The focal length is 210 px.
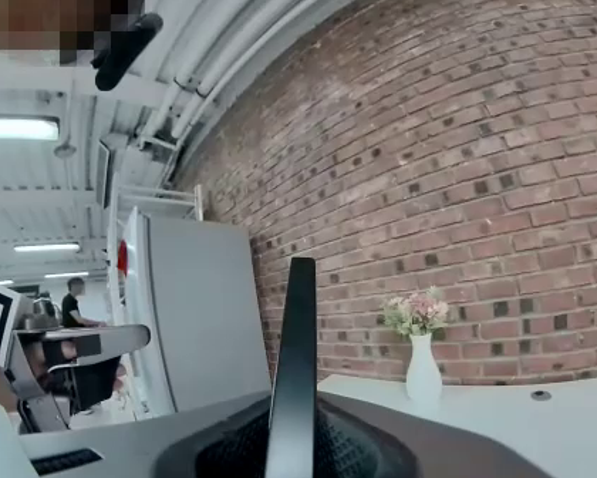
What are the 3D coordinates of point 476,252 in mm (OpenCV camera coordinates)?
(544, 19, 558)

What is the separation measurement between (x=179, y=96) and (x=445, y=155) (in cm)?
177.2

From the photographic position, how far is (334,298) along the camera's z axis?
86.3 centimetres

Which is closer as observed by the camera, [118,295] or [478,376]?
[478,376]

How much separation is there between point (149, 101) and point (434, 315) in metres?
2.29

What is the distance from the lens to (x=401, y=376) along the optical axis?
2.084ft

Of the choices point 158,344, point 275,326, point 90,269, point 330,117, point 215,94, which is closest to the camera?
point 158,344

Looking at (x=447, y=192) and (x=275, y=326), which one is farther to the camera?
(x=275, y=326)

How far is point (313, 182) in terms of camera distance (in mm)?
998

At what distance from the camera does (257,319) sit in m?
1.04

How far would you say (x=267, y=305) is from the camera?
1.13m

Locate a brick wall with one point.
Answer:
[518, 158]

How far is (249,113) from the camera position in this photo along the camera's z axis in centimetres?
141.8

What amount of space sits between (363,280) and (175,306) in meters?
0.75

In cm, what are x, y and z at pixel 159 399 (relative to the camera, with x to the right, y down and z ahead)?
(-55.1, 60.4, 60.3)

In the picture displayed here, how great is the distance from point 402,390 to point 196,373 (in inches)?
31.36

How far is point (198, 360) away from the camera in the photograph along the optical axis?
0.75 m

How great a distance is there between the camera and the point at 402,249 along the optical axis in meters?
0.71
